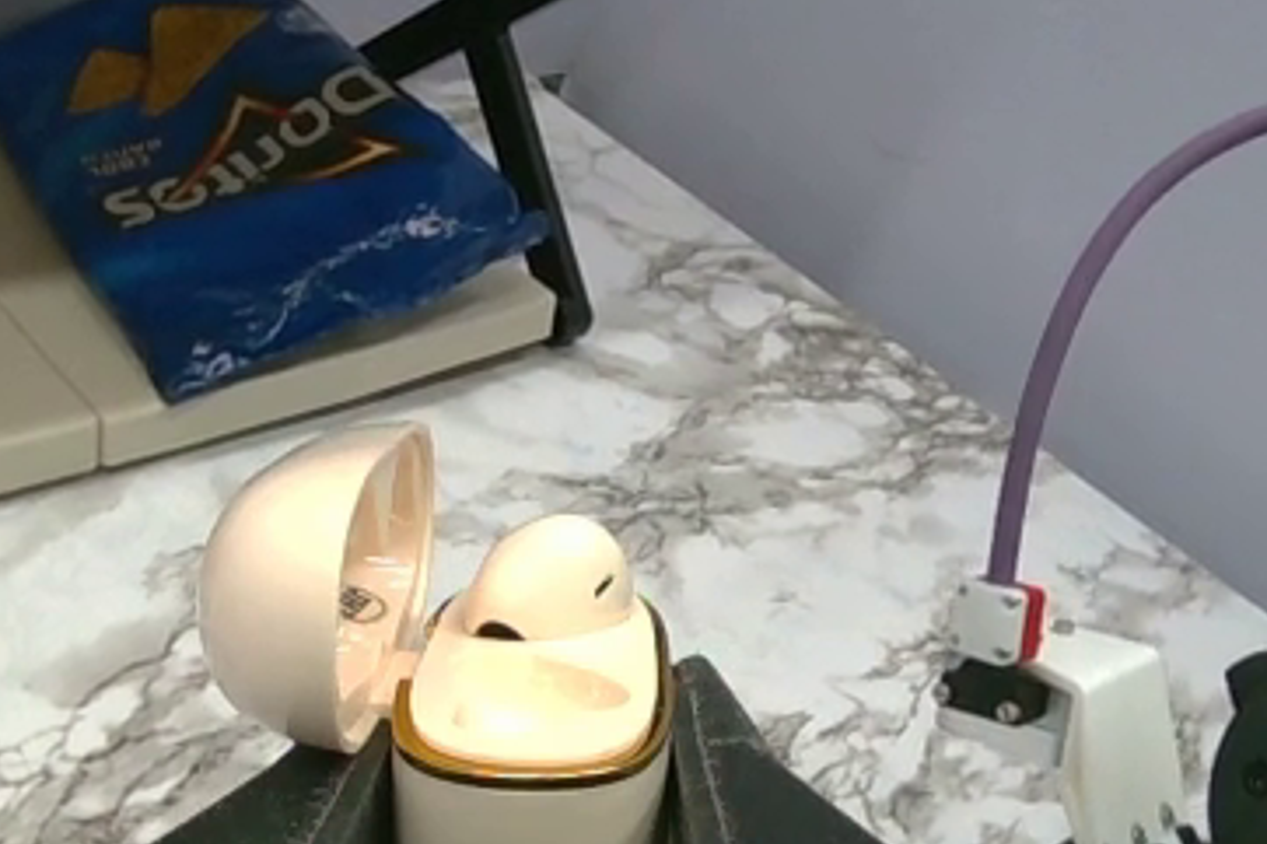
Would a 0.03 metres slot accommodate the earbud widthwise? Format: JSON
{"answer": true}
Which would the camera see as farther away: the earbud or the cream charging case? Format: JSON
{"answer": "earbud"}
